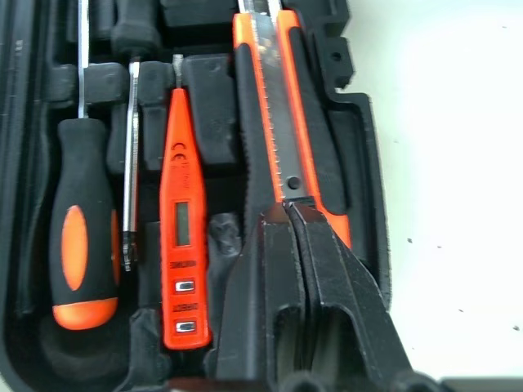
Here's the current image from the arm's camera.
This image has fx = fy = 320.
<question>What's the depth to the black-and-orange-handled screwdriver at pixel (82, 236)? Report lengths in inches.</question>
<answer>It's roughly 4.7 inches from the lens.</answer>
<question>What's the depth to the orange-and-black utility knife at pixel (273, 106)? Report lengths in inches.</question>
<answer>It's roughly 5.1 inches from the lens.</answer>
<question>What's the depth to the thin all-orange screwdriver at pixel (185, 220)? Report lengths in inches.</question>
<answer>It's roughly 4.9 inches from the lens.</answer>
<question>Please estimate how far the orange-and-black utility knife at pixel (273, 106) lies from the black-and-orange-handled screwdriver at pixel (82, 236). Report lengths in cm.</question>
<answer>About 8.9 centimeters apart.</answer>
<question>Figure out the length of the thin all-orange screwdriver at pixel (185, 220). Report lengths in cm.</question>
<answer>I'd say 12.3 centimeters.</answer>
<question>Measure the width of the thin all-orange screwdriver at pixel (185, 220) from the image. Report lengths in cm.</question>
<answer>Looks like 1.8 centimeters.</answer>
